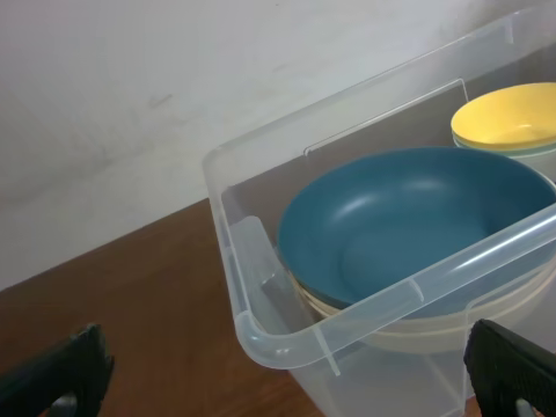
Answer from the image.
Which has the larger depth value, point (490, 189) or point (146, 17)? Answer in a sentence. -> In terms of distance to the camera, between point (490, 189) and point (146, 17) the larger belongs to point (146, 17).
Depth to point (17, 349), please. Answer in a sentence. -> The distance from the camera to point (17, 349) is 463 millimeters.
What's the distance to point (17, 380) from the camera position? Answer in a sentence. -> From the lens, point (17, 380) is about 67 millimeters away.
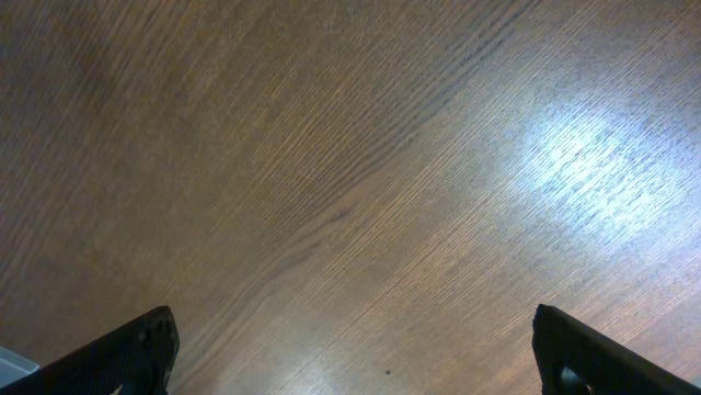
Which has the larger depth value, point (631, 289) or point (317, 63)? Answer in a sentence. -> In terms of distance to the camera, between point (631, 289) and point (317, 63) the larger belongs to point (631, 289).
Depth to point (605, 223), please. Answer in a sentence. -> The distance from the camera to point (605, 223) is 283 millimeters.
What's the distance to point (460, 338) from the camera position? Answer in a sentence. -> From the lens, point (460, 338) is about 321 millimeters away.
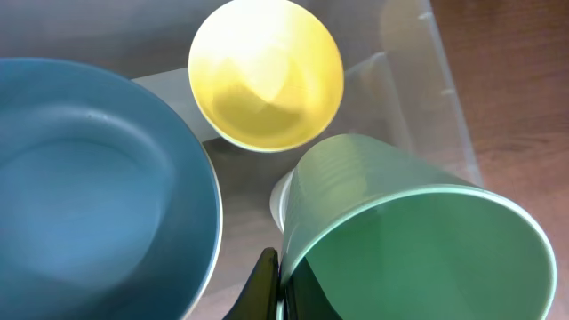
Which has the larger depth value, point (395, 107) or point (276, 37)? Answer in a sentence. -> In terms of distance to the camera, between point (395, 107) and point (276, 37) the larger belongs to point (395, 107).
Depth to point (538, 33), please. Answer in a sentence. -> The distance from the camera to point (538, 33) is 399 millimeters.
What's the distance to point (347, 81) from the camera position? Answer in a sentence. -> From the lens, point (347, 81) is about 317 millimeters away.
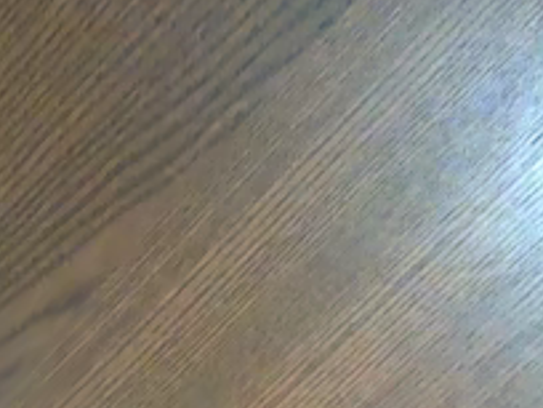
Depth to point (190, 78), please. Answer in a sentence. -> The distance from the camera to point (190, 78) is 250 millimeters.
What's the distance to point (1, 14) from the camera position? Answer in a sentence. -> From the lens, point (1, 14) is about 234 millimeters away.
